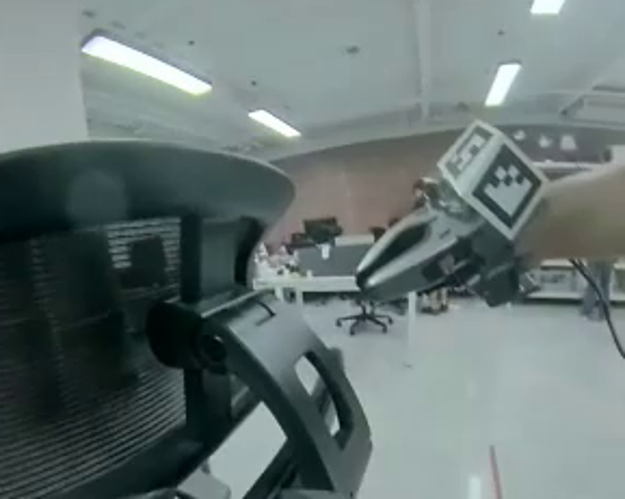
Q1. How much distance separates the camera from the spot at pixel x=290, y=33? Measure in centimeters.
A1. Roughly 291.2 cm from the viewpoint.

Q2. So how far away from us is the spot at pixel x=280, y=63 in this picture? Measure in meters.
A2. 3.444 m or so.

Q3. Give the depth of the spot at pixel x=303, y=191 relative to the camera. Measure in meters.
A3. About 5.885 m.

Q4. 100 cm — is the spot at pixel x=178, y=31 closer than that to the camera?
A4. No.

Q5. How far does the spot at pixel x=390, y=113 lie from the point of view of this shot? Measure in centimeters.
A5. 538.4 cm or so.

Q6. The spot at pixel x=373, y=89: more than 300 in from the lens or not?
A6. No.

